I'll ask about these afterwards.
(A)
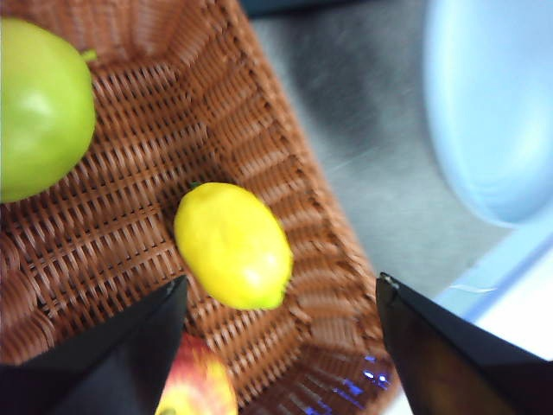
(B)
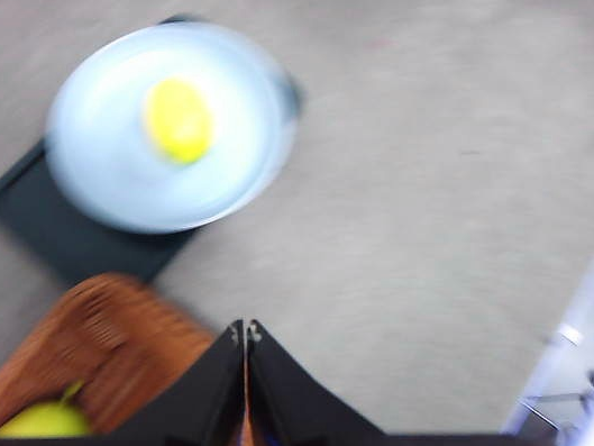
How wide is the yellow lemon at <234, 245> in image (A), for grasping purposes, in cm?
5.6 centimetres
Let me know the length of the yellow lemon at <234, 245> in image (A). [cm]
8.0 centimetres
